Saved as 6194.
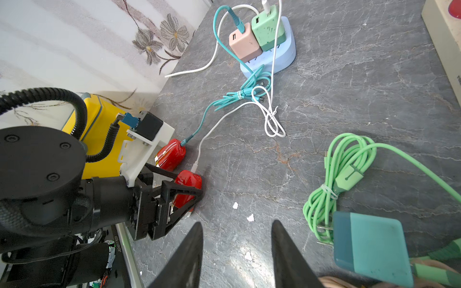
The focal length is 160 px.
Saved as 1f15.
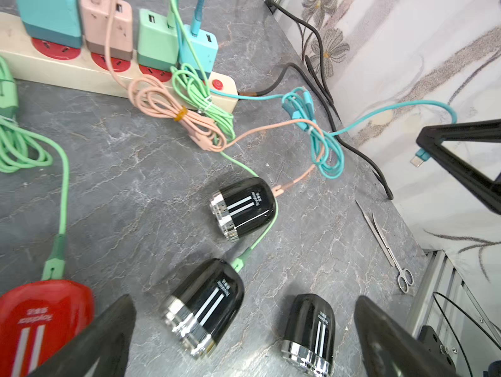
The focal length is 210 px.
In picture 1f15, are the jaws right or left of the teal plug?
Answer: right
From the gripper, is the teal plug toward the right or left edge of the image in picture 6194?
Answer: right
